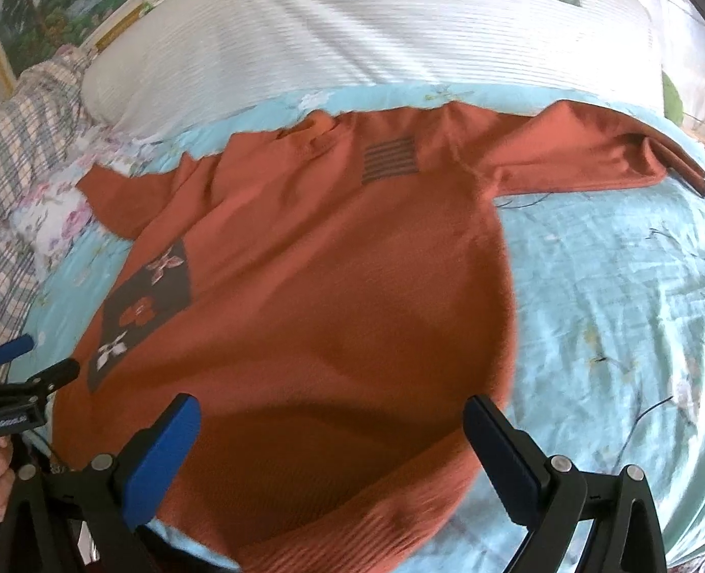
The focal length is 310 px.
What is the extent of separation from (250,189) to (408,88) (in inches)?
13.01

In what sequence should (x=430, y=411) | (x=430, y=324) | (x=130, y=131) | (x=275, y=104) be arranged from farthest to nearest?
1. (x=130, y=131)
2. (x=275, y=104)
3. (x=430, y=324)
4. (x=430, y=411)

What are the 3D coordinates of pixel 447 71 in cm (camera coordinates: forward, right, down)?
(46.2, 18.1, -39.9)

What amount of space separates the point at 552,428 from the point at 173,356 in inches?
11.49

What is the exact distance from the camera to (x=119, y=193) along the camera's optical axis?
1.779ft

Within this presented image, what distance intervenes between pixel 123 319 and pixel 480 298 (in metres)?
0.38

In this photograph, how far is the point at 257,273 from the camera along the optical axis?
288mm

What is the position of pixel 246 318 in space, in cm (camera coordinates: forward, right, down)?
(25.6, -9.0, 2.7)

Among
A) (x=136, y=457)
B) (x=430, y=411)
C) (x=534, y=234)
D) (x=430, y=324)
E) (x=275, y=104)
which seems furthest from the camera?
(x=275, y=104)

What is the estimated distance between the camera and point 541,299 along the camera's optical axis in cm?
18.5

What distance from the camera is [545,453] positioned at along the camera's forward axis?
12.4 cm

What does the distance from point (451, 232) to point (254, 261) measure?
0.19 meters

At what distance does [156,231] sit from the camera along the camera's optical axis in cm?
39.0

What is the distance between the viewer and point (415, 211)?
0.879 feet

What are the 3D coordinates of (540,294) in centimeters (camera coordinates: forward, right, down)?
(18.8, 12.9, 0.4)

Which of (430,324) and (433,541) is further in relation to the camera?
(430,324)

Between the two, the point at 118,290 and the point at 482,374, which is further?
the point at 118,290

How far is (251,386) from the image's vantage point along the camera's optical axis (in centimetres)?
20.4

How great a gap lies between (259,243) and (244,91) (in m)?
0.44

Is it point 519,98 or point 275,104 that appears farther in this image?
point 275,104

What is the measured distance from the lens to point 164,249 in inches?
14.33

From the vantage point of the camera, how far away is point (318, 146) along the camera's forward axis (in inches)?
16.57

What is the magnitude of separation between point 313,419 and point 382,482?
0.216 ft
